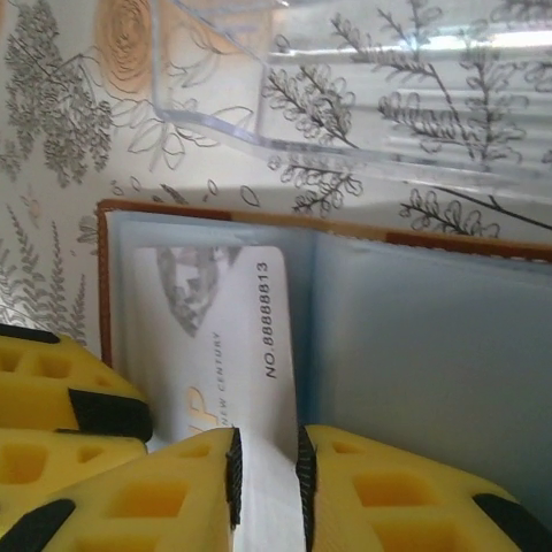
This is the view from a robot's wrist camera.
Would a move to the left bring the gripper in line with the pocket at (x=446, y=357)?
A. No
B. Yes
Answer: A
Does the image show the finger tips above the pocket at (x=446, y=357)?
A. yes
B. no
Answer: B
